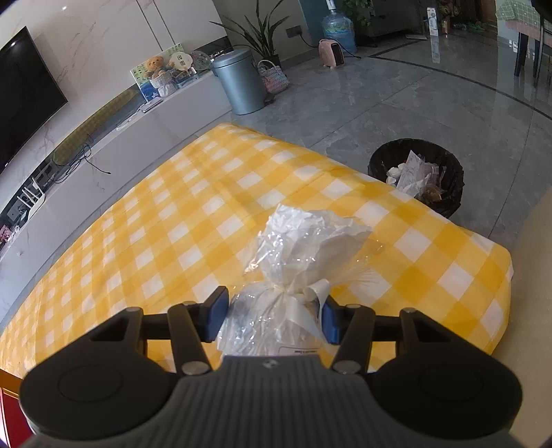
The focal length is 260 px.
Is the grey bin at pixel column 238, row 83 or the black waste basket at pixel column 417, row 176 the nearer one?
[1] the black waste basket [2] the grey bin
[1] the black waste basket

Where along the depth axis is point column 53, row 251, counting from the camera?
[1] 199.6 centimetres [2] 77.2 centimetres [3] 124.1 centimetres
[3] 124.1 centimetres

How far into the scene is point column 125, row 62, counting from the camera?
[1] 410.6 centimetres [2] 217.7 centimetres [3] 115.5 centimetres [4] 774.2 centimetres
[3] 115.5 centimetres

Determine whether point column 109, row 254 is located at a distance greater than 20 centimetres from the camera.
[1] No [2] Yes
[2] Yes

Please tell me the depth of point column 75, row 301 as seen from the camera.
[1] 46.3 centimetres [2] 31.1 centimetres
[2] 31.1 centimetres

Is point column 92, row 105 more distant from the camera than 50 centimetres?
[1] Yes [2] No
[1] Yes

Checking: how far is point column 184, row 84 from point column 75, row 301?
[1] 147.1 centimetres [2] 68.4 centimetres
[1] 147.1 centimetres

